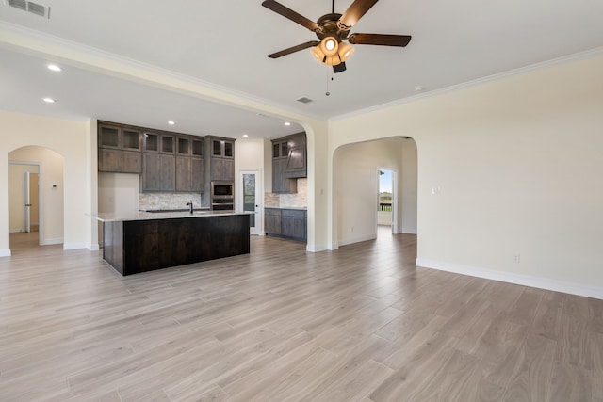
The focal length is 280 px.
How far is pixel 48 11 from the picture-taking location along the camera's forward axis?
2611 millimetres

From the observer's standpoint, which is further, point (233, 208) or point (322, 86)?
point (233, 208)

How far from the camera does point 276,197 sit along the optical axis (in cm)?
887

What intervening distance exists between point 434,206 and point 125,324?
4.63 m

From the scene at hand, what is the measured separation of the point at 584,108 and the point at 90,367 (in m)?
5.78

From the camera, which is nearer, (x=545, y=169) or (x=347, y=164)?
(x=545, y=169)

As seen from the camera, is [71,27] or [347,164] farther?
[347,164]

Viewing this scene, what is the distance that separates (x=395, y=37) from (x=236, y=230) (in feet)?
14.6

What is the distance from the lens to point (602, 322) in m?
2.75

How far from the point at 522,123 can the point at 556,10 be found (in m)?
1.62

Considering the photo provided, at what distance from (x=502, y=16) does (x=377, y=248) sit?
4904 millimetres

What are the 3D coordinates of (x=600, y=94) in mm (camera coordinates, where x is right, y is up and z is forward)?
(3620, 1288, 3350)

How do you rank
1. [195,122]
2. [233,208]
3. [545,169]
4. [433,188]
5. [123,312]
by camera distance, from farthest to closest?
[233,208]
[195,122]
[433,188]
[545,169]
[123,312]

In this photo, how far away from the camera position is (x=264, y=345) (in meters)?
2.37

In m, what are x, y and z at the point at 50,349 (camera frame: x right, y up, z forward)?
(-2.07, -1.23, 2.28)

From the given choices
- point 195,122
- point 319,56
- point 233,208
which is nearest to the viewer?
point 319,56

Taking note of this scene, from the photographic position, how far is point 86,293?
3539mm

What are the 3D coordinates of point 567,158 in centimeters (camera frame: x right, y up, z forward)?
(342, 54, 355)

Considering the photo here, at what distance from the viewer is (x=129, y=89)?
14.7 feet

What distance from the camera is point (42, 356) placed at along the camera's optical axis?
2.18 metres

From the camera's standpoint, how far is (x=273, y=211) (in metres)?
8.20

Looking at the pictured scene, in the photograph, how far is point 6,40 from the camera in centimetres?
278

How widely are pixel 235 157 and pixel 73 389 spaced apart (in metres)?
7.21
